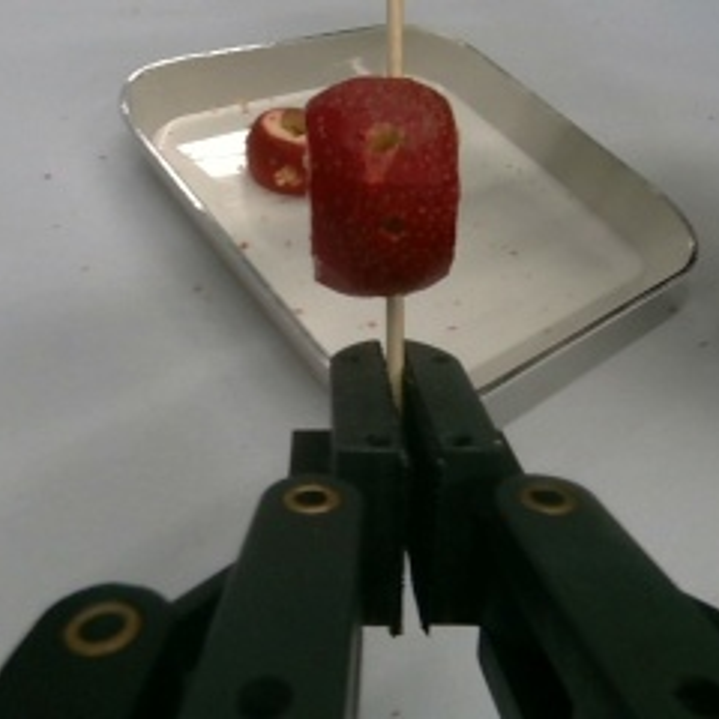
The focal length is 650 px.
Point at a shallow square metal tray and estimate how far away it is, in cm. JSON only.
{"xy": [573, 235], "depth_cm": 22.6}
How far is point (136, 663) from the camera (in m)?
0.053
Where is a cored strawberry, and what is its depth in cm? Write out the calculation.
Position in the image: (384, 184)
Opposite edges: (379, 78), (390, 296)
Size in the image = √((390 − 379)² + (296 − 78)²) = 218 px
True size ≈ 2.6 cm
Depth = focal length × true size ÷ size in the image = 650 × 2.6 ÷ 218 = 7.8 cm
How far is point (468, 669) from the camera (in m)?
0.132
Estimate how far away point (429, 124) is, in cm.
7.3
